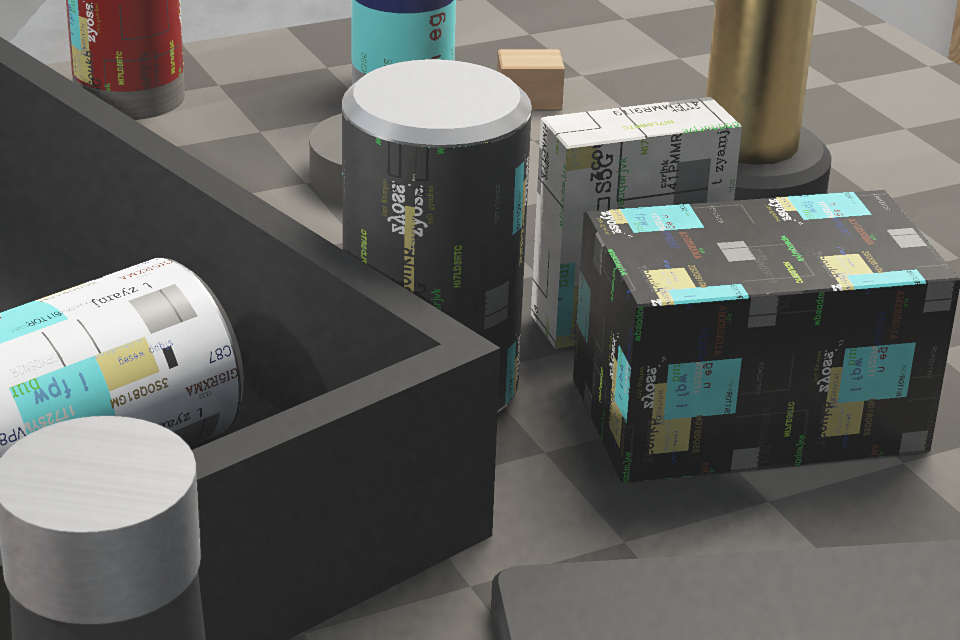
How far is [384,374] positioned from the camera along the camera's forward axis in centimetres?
60.9

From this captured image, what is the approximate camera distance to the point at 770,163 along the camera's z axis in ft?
2.744

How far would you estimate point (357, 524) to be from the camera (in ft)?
2.013

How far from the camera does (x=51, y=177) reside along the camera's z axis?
0.803 meters

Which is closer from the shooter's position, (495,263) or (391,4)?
(495,263)

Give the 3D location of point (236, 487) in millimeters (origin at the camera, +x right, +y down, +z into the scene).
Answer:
(-71, 49, 570)

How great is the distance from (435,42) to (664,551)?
36.5cm

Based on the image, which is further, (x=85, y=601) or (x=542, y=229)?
(x=542, y=229)

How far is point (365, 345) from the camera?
0.661 metres

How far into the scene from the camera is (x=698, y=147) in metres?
0.742

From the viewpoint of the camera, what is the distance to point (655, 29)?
1.053 meters

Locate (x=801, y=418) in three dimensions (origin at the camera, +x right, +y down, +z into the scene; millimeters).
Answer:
(114, 35, 693)

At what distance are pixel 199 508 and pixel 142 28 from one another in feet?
1.333

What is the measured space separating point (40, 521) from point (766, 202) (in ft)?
1.560

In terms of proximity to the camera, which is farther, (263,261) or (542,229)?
(542,229)

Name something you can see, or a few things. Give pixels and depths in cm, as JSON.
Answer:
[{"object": "can", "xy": [443, 192], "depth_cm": 66.2}, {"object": "box", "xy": [760, 333], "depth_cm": 67.0}]

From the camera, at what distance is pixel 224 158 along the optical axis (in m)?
0.903

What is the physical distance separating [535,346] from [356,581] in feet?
0.569
